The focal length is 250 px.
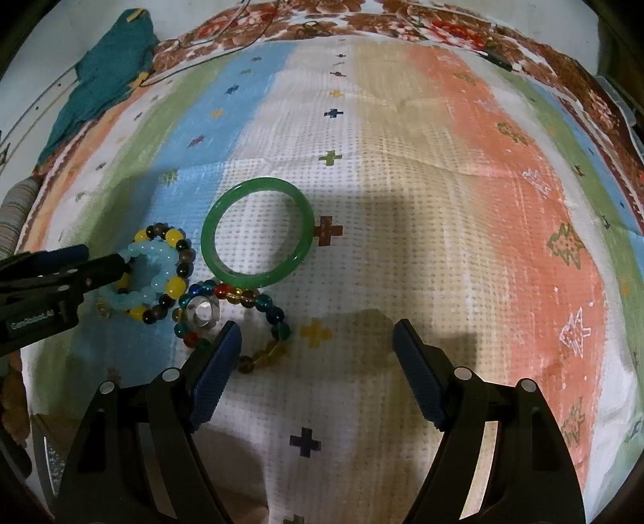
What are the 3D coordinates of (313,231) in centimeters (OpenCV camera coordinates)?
(-0.5, -1.8, 14.2)

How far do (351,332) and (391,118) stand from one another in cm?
18.4

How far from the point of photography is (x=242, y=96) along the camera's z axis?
235mm

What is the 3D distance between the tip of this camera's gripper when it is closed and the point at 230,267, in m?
0.065

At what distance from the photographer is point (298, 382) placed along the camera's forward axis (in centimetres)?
11.0

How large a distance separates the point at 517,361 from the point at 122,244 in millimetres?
298

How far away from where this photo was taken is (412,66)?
252 mm

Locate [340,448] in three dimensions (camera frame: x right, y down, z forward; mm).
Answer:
(9, 87, 93)

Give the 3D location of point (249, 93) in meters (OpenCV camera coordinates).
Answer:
(-0.087, -0.205, 0.238)

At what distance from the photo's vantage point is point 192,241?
15.0 centimetres

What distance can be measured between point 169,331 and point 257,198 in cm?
10.3

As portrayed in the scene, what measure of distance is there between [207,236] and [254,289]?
2.04 inches

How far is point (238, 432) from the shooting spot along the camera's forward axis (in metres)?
0.100

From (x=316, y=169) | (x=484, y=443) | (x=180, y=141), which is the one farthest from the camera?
(x=180, y=141)

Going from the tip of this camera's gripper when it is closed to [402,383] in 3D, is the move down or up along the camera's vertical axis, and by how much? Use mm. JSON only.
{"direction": "down", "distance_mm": 21}

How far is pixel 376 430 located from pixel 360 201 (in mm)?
128

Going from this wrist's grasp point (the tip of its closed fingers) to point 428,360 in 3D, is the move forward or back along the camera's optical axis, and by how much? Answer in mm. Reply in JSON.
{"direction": "back", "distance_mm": 51}

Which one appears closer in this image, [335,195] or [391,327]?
[391,327]

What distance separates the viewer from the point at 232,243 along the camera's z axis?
0.478 feet

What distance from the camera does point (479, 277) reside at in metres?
0.122

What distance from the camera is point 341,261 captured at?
0.438ft

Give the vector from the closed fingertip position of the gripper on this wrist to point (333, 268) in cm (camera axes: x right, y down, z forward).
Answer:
(0.5, -3.4, 0.3)

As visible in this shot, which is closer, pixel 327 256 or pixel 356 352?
pixel 356 352

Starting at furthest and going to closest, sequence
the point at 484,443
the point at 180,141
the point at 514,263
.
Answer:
the point at 180,141 > the point at 514,263 > the point at 484,443

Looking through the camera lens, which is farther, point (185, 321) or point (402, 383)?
point (185, 321)

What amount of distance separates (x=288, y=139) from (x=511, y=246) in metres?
0.184

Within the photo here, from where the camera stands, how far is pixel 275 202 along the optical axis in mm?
154
